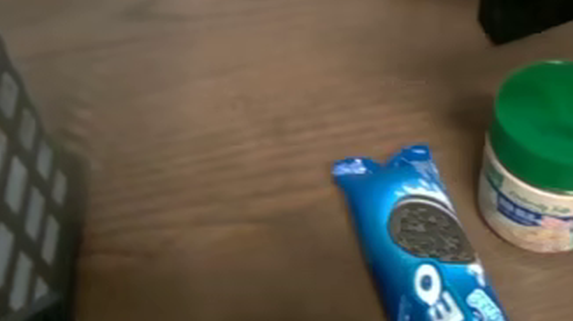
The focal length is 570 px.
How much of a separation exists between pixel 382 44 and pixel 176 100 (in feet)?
0.520

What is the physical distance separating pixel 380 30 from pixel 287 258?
0.204m

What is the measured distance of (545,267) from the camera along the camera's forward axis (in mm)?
298

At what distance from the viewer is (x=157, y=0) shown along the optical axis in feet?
1.650

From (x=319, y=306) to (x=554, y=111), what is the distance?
15.4 centimetres

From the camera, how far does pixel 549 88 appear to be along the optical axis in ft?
0.865

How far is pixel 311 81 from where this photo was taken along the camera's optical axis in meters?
0.411

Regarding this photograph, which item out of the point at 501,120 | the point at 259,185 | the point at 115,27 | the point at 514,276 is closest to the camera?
the point at 501,120

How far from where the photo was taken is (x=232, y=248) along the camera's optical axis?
335mm

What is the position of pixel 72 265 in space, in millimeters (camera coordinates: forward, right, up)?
(337, -121, -60)

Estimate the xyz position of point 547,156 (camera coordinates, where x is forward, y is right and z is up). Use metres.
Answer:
(0.243, 0.114, 0.002)

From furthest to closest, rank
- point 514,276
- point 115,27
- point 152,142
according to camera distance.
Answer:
point 115,27, point 152,142, point 514,276

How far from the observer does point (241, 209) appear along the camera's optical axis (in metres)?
0.351

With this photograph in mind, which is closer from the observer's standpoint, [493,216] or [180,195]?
[493,216]

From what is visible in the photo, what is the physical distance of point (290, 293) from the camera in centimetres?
31.2

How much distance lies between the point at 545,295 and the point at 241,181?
0.611ft

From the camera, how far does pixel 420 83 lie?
394 millimetres

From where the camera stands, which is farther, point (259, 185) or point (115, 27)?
point (115, 27)

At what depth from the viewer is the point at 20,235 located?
256 millimetres

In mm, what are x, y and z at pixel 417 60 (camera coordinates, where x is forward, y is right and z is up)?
(408, 96, 73)

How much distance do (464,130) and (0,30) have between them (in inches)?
15.94

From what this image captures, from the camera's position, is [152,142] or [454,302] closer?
[454,302]

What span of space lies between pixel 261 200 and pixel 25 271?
139 mm
